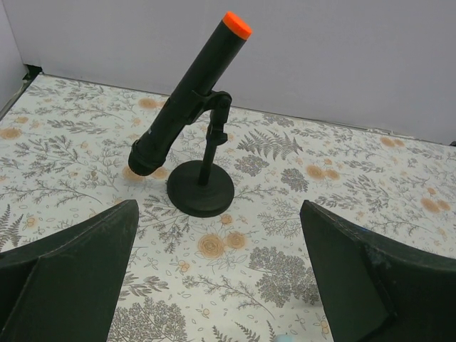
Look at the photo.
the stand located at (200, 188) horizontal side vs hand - Left
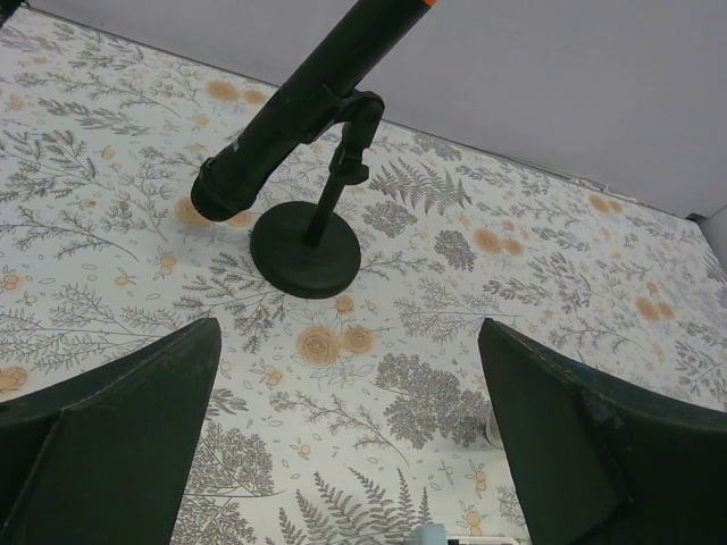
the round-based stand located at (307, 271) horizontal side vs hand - Left
